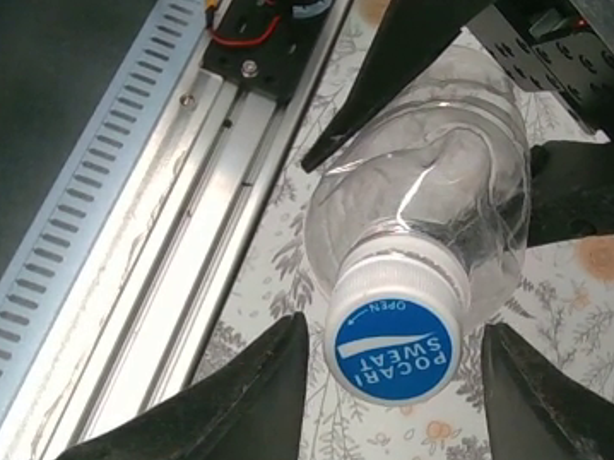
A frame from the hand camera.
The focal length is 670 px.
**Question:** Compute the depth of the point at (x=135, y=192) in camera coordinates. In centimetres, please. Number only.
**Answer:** 47.9

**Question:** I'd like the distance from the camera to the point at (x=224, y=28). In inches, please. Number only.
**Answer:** 20.3

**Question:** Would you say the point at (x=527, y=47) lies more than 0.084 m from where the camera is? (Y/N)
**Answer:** Y

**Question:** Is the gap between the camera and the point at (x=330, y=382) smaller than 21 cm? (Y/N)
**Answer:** N

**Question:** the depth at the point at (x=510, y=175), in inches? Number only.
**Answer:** 7.4

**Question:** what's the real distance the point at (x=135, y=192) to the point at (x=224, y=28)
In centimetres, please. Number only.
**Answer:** 14.1

